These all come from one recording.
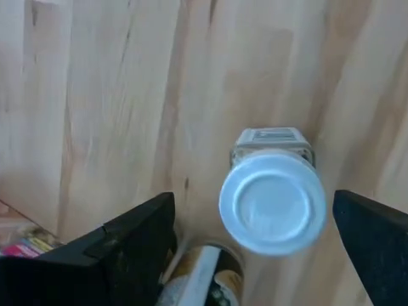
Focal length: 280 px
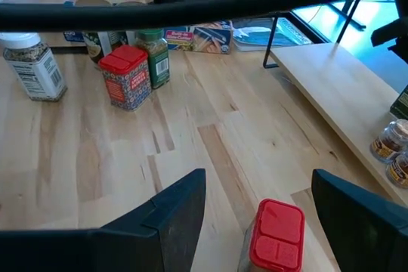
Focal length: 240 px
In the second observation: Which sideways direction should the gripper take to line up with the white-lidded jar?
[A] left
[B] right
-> A
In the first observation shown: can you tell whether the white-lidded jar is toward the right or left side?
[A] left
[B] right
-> B
